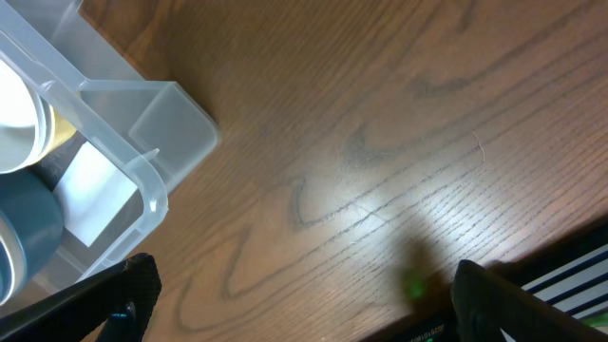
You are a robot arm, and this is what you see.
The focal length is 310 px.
If someone accidentally deleted half the image and the part of the container located at [136, 115] survived, which half went, left or right?
right

If the robot turns its camera a little to the right, does the blue cup located at [30, 209] move toward the middle of the view?
no

